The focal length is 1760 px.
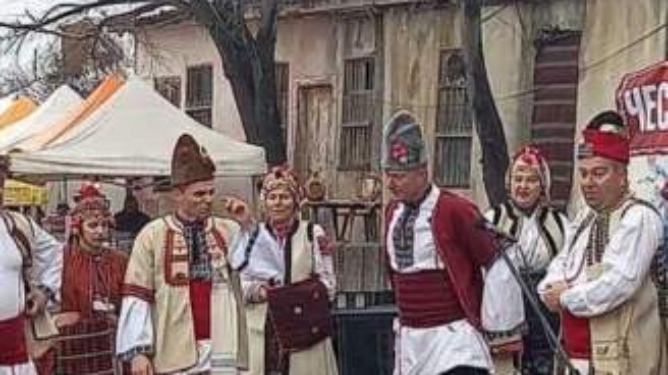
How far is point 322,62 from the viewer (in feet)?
78.5

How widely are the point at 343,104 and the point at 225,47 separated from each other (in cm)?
279

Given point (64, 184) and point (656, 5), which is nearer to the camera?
point (656, 5)

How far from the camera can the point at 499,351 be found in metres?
8.83

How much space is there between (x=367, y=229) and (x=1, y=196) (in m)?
14.6

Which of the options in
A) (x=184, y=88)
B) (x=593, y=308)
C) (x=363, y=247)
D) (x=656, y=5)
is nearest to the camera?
(x=593, y=308)

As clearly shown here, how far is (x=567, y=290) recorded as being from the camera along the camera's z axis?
765cm

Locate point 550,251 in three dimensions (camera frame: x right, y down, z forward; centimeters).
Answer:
(125, 37, 1021)

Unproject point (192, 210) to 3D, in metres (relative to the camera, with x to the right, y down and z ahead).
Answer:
(-0.69, 0.11, 8.62)

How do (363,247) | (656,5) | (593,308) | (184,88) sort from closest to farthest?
(593,308), (656,5), (363,247), (184,88)

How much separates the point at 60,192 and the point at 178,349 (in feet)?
68.6

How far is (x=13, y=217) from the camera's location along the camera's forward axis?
338 inches

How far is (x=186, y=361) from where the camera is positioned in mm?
8451

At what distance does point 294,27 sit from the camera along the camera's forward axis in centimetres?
2429

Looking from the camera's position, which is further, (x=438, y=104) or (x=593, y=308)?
(x=438, y=104)

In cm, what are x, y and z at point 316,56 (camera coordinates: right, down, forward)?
(-24, -178, 2401)

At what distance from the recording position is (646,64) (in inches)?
742

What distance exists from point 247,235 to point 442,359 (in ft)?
5.42

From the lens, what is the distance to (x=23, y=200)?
23460mm

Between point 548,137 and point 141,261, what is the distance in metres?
12.2

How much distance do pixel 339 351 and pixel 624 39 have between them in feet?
27.6

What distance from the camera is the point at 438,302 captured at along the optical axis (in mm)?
8356
